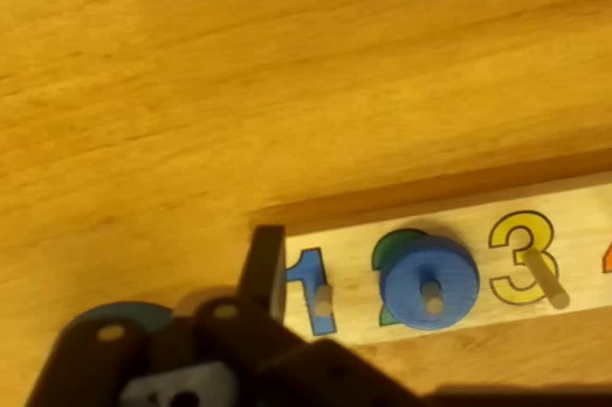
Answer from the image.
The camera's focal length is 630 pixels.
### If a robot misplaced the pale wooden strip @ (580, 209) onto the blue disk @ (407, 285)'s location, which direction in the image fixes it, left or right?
right

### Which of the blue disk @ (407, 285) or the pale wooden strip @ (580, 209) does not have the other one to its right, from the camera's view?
the pale wooden strip

